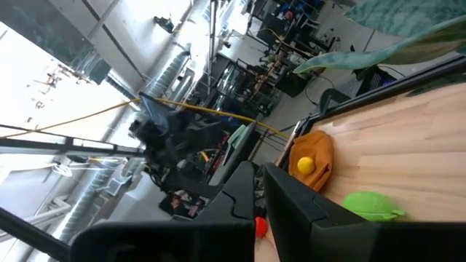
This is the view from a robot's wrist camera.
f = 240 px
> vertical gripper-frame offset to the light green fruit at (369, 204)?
down by 5.7 inches
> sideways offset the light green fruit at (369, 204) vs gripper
right by 6.9 inches
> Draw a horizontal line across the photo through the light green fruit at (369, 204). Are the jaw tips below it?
no
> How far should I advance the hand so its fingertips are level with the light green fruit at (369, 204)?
around 6.6 inches
